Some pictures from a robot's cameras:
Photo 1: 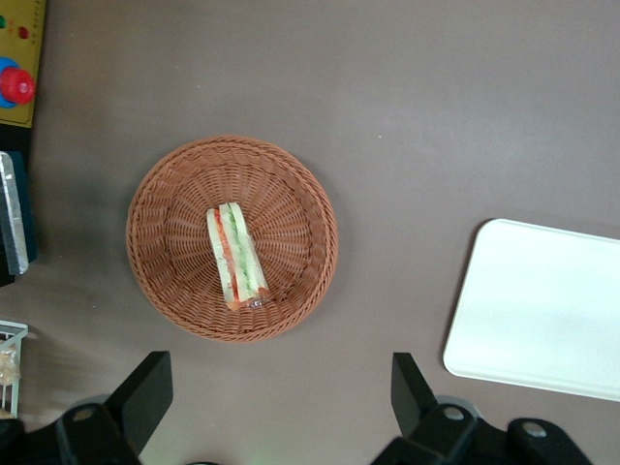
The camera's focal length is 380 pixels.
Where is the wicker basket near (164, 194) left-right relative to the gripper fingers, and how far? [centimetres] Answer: left 19.7
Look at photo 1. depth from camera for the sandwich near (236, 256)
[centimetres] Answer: 48.9
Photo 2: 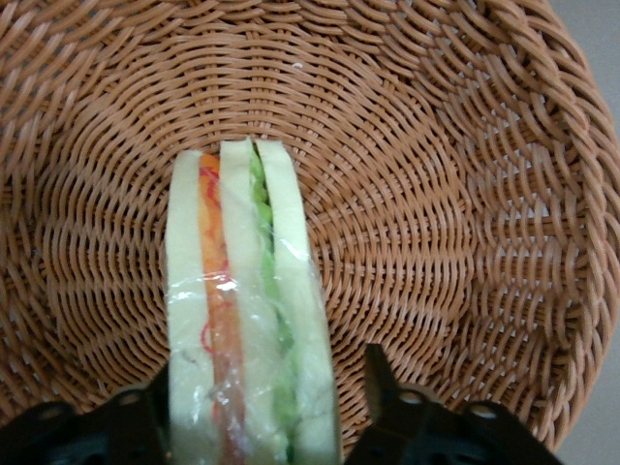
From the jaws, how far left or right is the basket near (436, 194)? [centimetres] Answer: right 7.2
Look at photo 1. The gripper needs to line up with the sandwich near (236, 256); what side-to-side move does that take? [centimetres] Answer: left 8.6
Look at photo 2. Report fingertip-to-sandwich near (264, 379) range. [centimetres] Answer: 5.5
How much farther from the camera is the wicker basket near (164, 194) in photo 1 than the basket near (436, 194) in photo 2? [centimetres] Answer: 35.2
